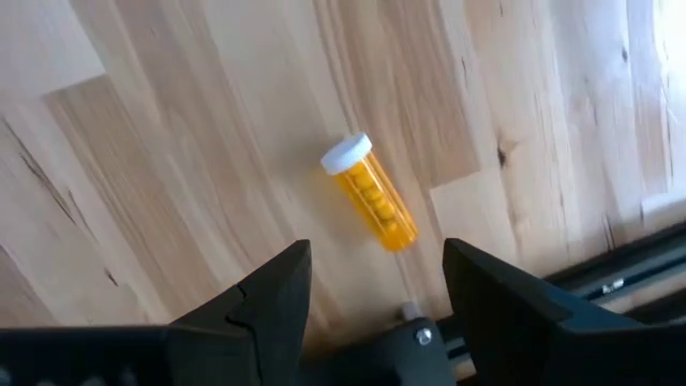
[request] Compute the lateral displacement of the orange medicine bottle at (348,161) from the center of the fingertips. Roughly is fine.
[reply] 1 centimetre to the left.
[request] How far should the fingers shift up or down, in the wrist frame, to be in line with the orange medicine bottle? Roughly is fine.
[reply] 1 centimetre up.
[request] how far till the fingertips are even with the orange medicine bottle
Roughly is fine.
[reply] About 7 centimetres.
